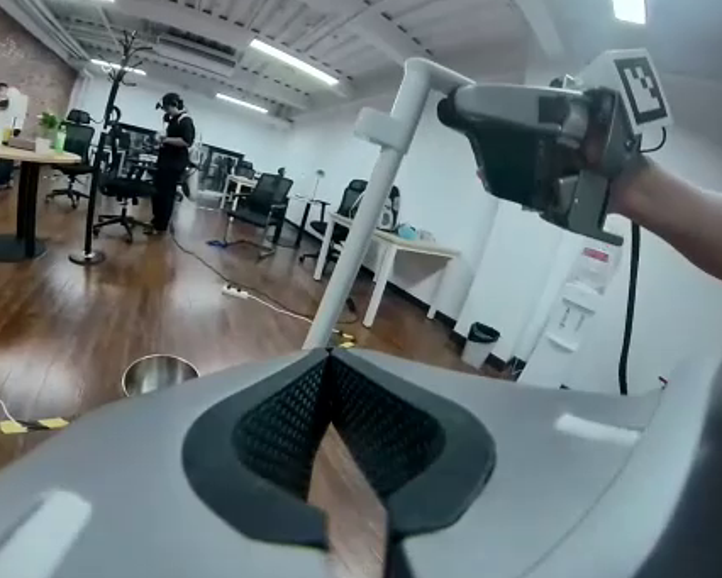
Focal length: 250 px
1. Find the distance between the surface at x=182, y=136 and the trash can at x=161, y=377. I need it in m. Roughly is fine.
The surface at x=182, y=136 and the trash can at x=161, y=377 are 2.5 metres apart.
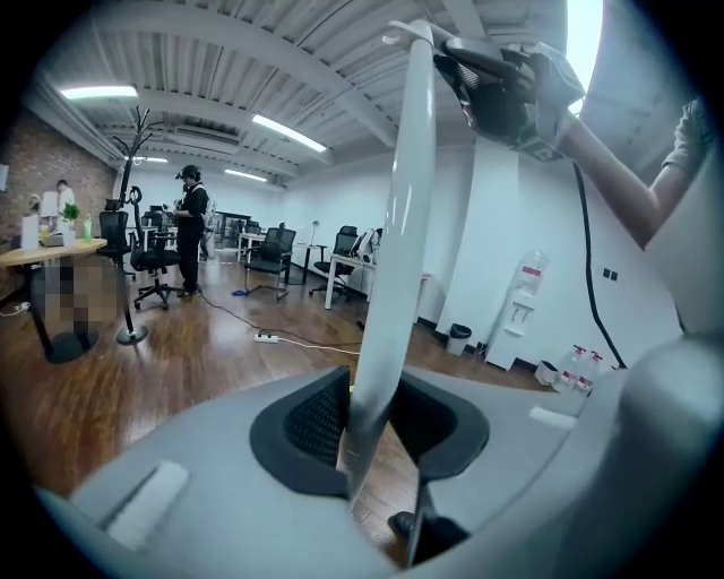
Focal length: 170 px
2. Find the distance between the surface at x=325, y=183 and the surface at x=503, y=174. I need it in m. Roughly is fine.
The surface at x=325, y=183 and the surface at x=503, y=174 are 3.6 metres apart.
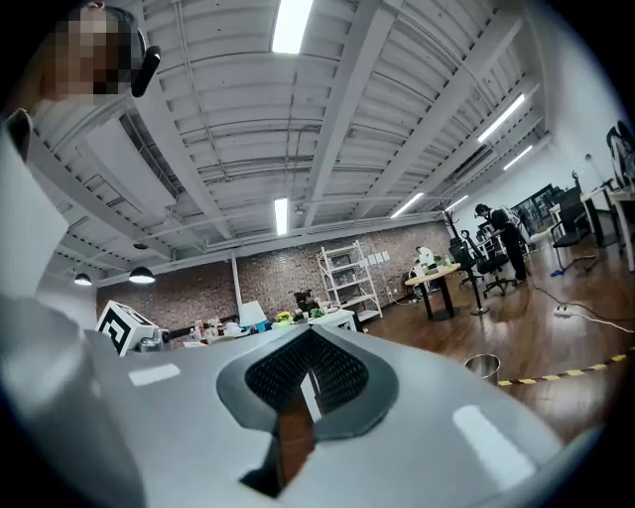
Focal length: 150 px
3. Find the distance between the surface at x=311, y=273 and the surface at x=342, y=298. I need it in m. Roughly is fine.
The surface at x=311, y=273 and the surface at x=342, y=298 are 1.1 metres apart.
